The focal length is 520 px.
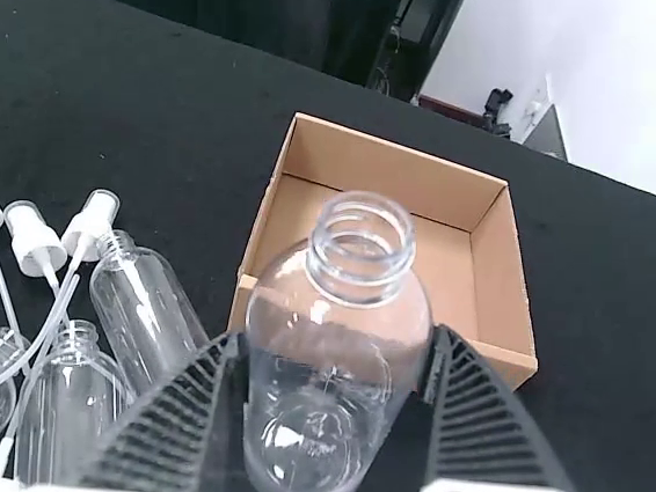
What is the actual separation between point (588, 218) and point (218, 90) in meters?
0.30

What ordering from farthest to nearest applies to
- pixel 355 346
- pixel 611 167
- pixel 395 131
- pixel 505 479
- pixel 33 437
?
pixel 611 167, pixel 395 131, pixel 33 437, pixel 355 346, pixel 505 479

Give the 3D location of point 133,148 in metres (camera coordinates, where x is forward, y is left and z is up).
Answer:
(0.343, 0.127, 0.064)

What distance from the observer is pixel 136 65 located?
396 mm

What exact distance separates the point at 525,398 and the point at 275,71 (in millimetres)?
309

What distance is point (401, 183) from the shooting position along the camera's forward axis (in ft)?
1.18

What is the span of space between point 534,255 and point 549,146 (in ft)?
2.84

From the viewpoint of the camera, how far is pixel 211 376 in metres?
0.11

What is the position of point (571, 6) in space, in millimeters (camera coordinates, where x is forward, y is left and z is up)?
(1203, -548, 540)

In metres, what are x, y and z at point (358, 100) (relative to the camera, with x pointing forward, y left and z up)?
(0.437, -0.025, 0.121)

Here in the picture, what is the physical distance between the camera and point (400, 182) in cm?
36.0

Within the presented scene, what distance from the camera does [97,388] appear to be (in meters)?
0.23

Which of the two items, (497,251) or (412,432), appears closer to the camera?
(412,432)

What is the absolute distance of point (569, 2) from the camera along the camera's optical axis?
1220mm

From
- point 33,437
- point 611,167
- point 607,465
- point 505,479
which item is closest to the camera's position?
point 505,479

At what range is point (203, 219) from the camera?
1.050ft

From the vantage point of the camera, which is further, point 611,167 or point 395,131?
point 611,167

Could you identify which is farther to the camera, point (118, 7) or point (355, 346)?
point (118, 7)

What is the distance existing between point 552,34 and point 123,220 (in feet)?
4.19

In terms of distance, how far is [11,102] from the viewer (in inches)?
13.42

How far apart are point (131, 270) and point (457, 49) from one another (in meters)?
1.83

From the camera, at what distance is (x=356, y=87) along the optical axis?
448 millimetres

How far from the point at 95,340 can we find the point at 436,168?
8.95 inches
